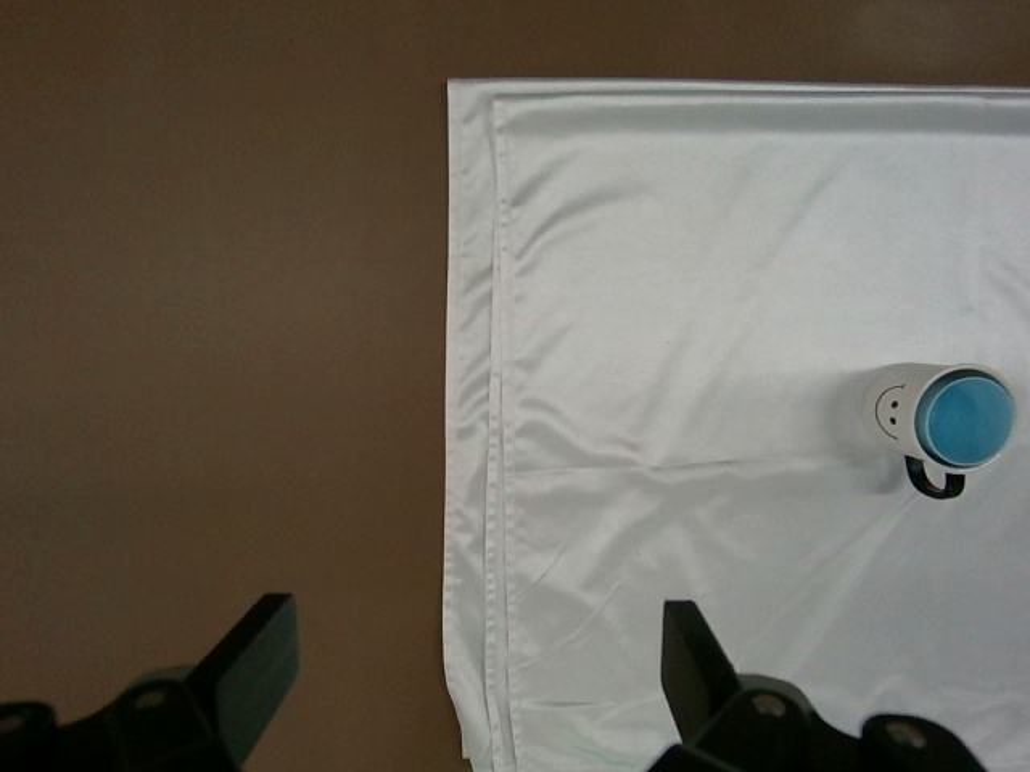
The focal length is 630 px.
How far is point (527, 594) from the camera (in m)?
0.630
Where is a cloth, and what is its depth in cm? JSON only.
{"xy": [692, 264], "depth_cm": 59.8}
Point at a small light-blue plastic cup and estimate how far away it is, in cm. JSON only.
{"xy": [968, 410], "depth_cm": 52.3}
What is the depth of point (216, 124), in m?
0.583
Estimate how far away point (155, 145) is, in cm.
58.4
